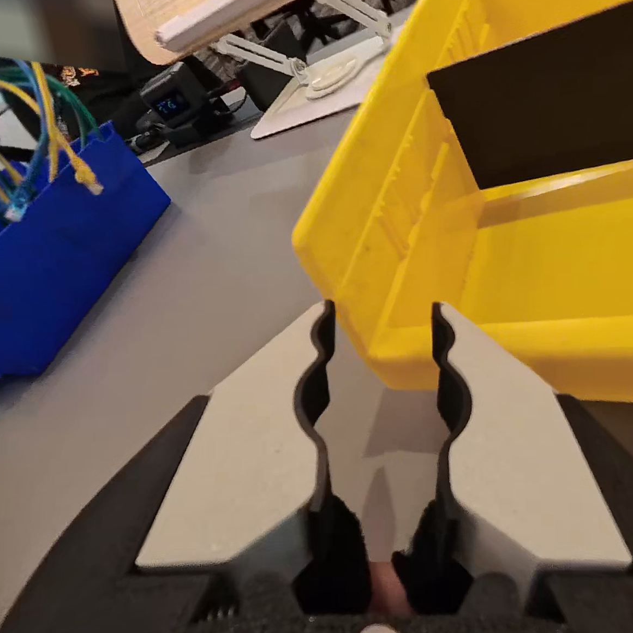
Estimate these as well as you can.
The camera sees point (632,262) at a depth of 7.0 in.
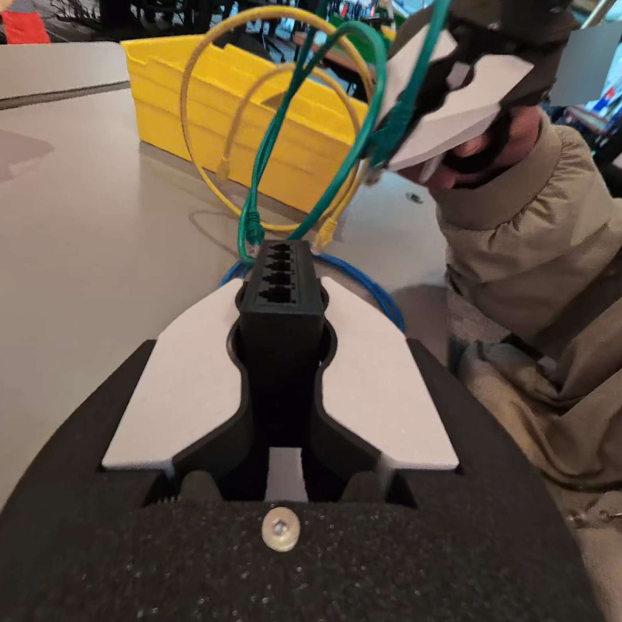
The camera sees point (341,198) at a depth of 13.1 in.
